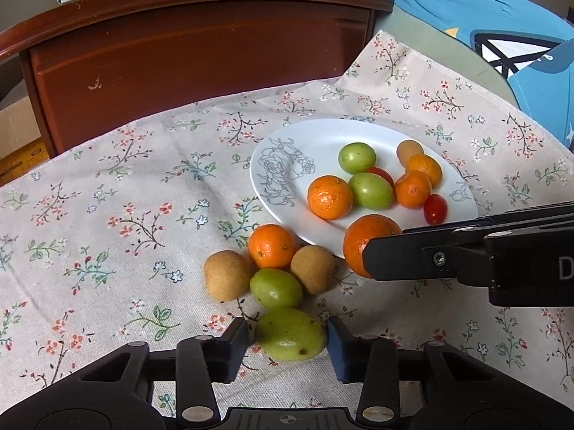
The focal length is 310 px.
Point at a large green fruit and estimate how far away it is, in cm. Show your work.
Location: (290, 334)
Endpoints: (290, 361), (292, 308)
Span in the image = √((292 − 290)² + (361 − 308)²) = 53 px
Real span ≈ 2.8 cm
Depth = focal length × real span / span in the image = 310 × 2.8 / 53 = 16.4 cm
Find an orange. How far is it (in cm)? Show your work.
Location: (271, 246)
Endpoints: (250, 236), (291, 259)
Span in the image = √((291 − 250)² + (259 − 236)²) = 47 px
Real span ≈ 2.9 cm
Depth = focal length × real span / span in the image = 310 × 2.9 / 47 = 19.1 cm
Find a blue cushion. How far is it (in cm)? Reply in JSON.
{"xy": [514, 47], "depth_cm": 22.1}
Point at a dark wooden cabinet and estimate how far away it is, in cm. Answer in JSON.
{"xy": [189, 47], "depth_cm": 26.7}
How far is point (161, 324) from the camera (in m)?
0.168
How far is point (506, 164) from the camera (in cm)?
29.3
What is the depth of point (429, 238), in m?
0.106
